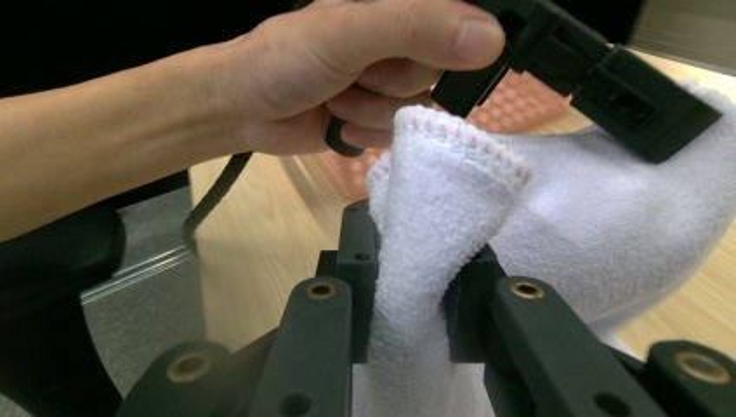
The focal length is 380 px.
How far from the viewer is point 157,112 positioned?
7.31 inches

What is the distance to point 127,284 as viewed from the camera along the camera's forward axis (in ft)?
4.06

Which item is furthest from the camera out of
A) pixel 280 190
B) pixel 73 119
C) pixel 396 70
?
pixel 280 190

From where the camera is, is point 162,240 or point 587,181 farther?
point 162,240

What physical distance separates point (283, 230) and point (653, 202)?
279 millimetres

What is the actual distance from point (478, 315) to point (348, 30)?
0.11 m

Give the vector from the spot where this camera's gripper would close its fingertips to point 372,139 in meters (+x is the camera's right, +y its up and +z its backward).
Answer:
(-0.006, 0.041, -0.082)

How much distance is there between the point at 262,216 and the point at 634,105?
30.6cm

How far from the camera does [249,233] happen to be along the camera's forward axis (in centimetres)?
34.8

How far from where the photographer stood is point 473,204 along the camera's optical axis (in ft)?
0.25

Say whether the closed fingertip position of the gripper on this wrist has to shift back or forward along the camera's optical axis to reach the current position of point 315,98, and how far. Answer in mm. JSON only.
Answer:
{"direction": "forward", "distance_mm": 55}

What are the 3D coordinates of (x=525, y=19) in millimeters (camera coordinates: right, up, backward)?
(55, 66, -131)

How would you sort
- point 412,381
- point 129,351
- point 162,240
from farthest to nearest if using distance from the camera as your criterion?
point 162,240, point 129,351, point 412,381

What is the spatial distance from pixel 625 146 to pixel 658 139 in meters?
0.01

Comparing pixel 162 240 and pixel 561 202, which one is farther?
pixel 162 240

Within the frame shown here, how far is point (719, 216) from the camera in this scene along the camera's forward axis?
0.414ft

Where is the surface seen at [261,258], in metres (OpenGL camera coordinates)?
(-0.091, -0.043, -0.322)

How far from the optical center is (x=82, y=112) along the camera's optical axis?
186 millimetres

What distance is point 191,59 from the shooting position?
17.7 centimetres

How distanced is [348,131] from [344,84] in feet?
0.11

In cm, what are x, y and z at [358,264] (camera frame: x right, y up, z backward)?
(-0.2, -1.2, -7.7)

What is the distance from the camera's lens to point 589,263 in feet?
0.37

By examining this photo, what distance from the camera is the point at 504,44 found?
13.5cm

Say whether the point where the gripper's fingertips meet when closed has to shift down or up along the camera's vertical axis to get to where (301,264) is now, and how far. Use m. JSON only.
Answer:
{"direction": "down", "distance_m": 0.040}

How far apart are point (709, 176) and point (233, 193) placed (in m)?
0.38

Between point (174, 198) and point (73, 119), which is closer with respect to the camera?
point (73, 119)

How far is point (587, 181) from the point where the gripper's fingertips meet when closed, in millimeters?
76
